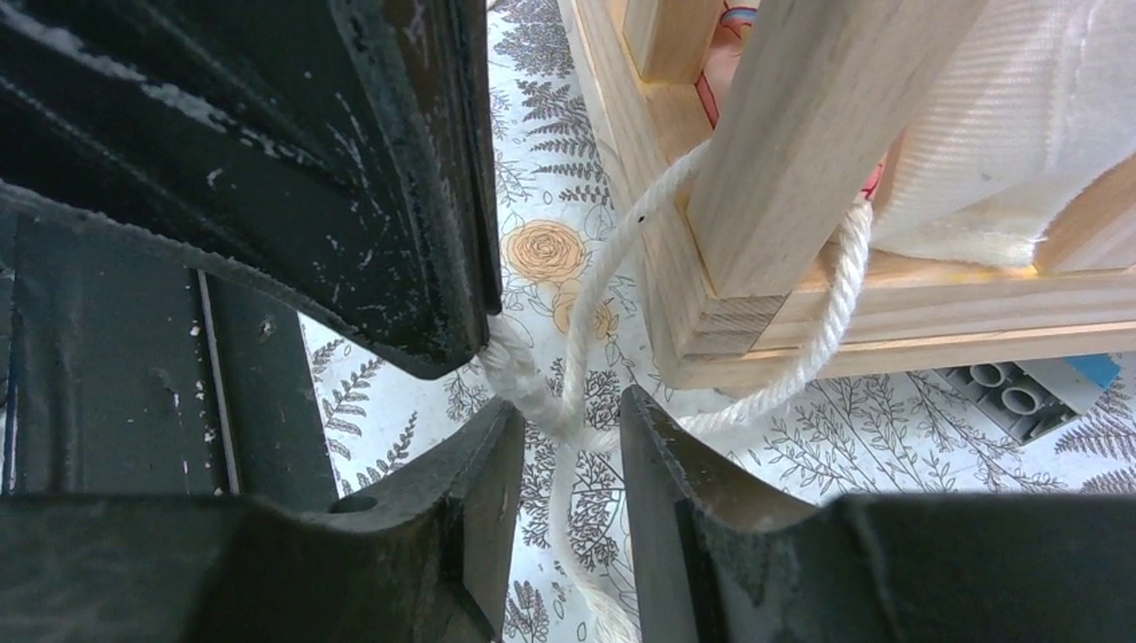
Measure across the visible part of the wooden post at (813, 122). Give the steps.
Actual span: about 2.6 cm
Opposite edges: (739, 72), (875, 164)
Apparent span = sqrt((875 - 739)^2 + (164 - 72)^2) = 164 px
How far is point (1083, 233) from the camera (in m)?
0.12
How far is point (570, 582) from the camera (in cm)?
19.7
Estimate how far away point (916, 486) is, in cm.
23.2
